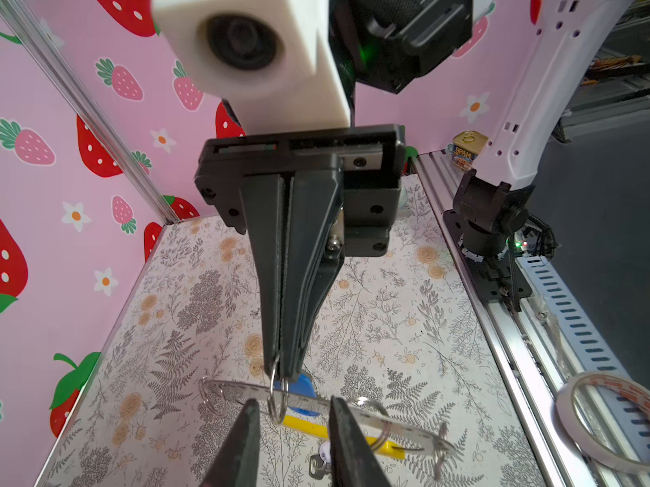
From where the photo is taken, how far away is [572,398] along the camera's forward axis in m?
0.337

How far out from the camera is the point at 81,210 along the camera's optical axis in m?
0.559

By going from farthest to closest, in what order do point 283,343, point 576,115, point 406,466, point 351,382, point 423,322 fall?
point 576,115 → point 423,322 → point 351,382 → point 406,466 → point 283,343

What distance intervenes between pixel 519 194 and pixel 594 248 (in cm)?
20.3

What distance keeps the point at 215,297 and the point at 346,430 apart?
54.9 centimetres

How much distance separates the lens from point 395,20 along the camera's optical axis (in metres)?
0.180

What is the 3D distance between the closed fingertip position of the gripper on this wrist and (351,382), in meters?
0.353

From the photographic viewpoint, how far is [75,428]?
426mm

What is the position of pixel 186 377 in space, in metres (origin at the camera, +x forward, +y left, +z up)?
(0.456, 0.250, -0.226)

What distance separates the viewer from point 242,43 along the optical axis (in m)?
0.070

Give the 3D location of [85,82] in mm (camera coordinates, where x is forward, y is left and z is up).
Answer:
(569, 536, 338)

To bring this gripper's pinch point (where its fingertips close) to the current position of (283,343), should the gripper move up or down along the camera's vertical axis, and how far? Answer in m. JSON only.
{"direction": "up", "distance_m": 0.018}

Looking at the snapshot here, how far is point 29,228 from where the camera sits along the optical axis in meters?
0.453

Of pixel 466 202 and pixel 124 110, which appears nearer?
pixel 466 202

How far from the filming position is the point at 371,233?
15.9 centimetres

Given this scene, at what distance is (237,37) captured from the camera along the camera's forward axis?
0.227 feet

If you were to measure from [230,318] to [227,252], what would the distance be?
182mm

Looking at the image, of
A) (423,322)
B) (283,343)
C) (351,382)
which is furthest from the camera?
(423,322)

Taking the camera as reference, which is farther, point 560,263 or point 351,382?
point 560,263

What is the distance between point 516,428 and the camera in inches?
13.68

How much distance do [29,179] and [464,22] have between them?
0.710 m

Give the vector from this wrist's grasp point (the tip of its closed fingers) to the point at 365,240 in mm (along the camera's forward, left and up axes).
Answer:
(69, -33, 56)

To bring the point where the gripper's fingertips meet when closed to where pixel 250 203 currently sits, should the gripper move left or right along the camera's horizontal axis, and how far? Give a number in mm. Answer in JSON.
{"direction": "left", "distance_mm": 23}

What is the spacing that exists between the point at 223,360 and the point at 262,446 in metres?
0.152

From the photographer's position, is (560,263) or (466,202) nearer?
(466,202)

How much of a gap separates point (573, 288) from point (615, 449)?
20.1 centimetres

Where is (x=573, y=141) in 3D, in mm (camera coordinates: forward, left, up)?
(658, -528, 202)
